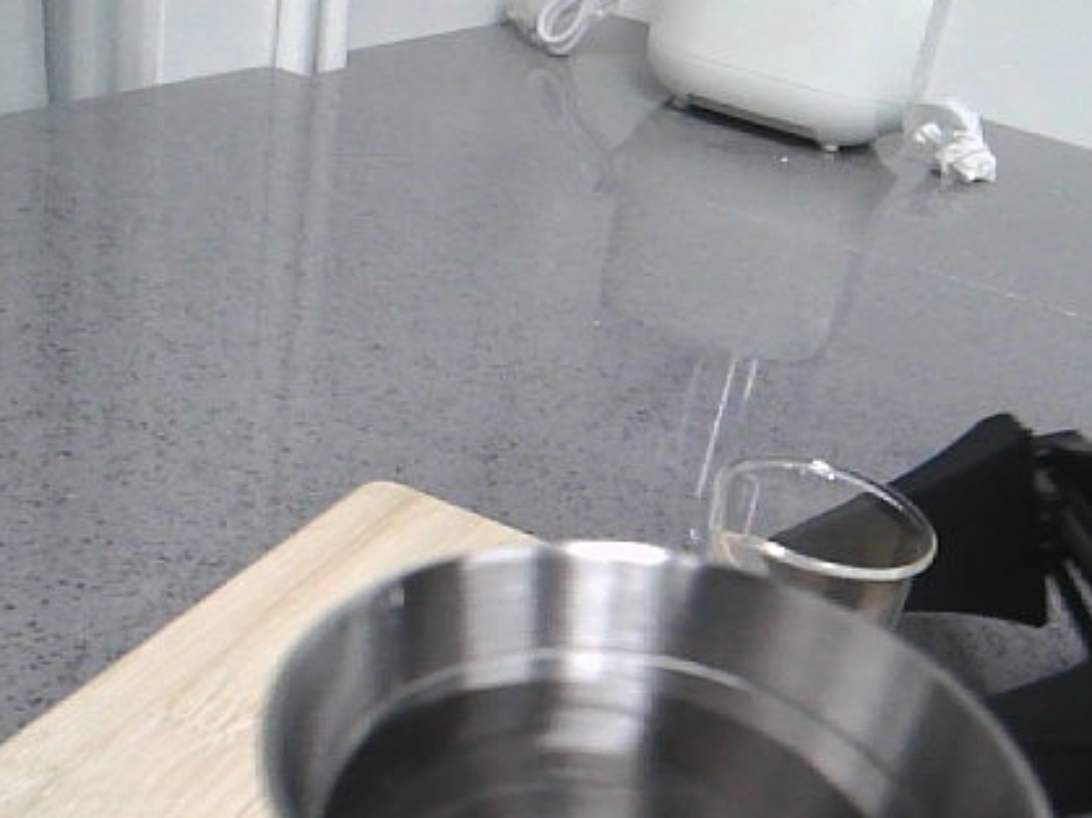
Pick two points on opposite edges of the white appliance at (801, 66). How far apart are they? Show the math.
Physical size ~ 20.6 cm
Edge pixels: (652, 66), (926, 66)
Apparent size = 926 - 652 = 274 px
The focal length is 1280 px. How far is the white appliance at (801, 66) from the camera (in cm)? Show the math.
Distance from the camera = focal length * physical size / apparent size = 1280 * 20.6 / 274 = 96.2 cm
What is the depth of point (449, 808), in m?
0.096
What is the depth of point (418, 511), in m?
0.359
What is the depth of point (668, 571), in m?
0.099
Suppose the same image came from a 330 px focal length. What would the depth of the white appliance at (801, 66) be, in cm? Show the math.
Distance from the camera = focal length * physical size / apparent size = 330 * 20.6 / 274 = 24.8 cm
